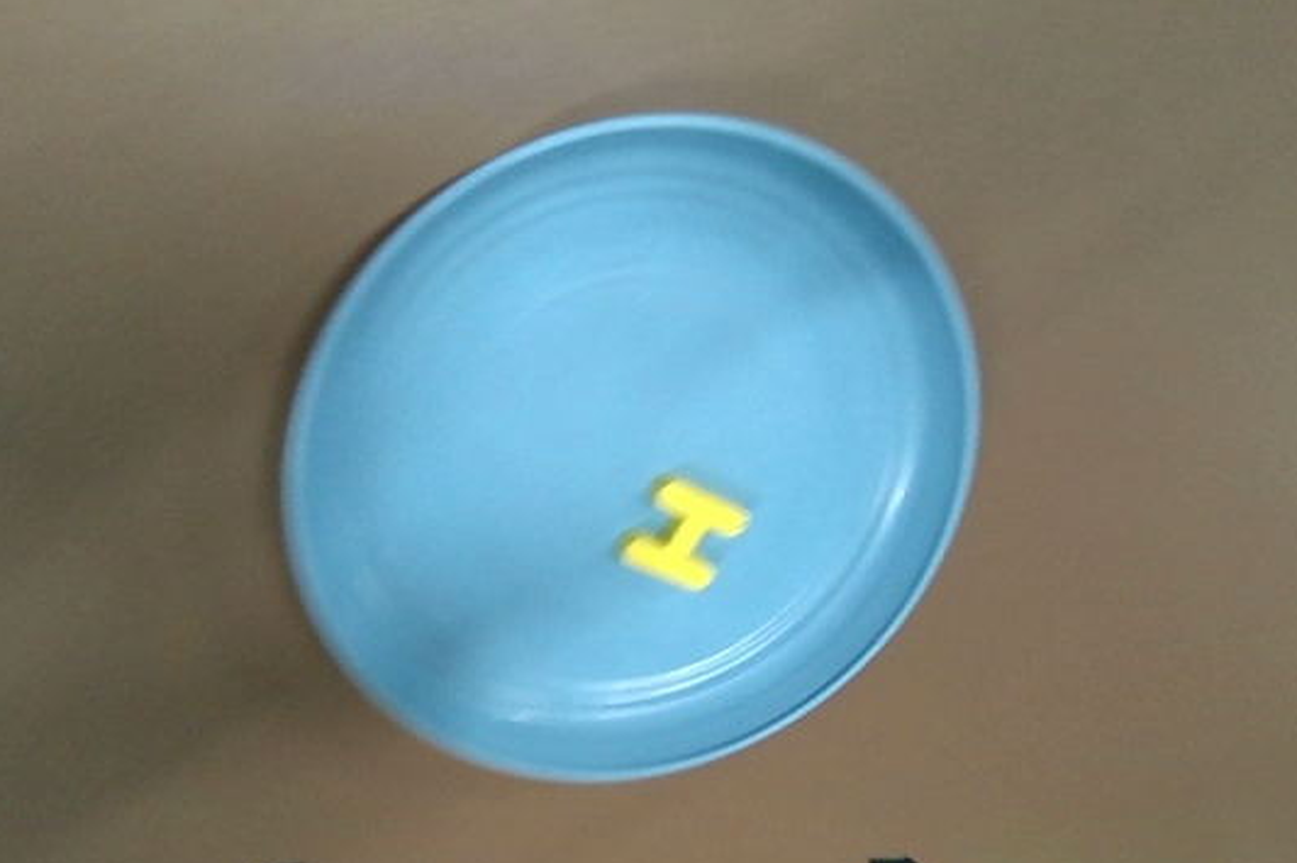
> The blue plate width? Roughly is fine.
Somewhere near 19 cm.
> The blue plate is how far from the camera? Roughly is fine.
The blue plate sits about 25 cm away.
